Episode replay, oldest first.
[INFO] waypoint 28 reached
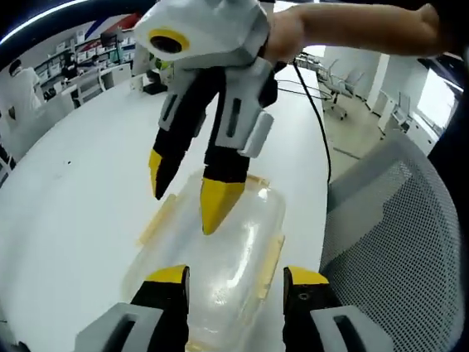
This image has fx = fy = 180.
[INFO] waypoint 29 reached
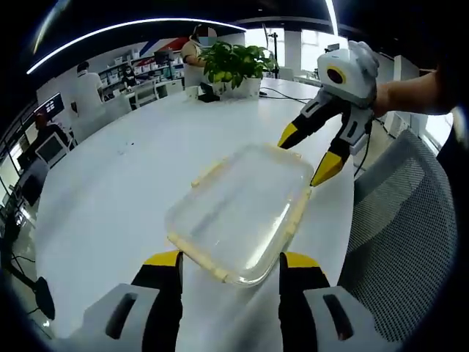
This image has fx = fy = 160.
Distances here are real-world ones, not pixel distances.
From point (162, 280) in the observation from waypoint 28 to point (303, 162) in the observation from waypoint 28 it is 321 millimetres.
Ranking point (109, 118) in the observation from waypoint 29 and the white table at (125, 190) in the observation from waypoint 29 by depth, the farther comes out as point (109, 118) in the observation from waypoint 29.
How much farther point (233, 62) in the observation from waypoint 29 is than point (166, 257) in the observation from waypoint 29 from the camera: 474 millimetres.
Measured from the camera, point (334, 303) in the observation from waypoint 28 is 53 millimetres away.
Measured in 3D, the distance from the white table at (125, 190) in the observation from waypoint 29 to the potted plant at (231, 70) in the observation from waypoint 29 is 666 millimetres.
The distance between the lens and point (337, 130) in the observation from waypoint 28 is 2111 millimetres.
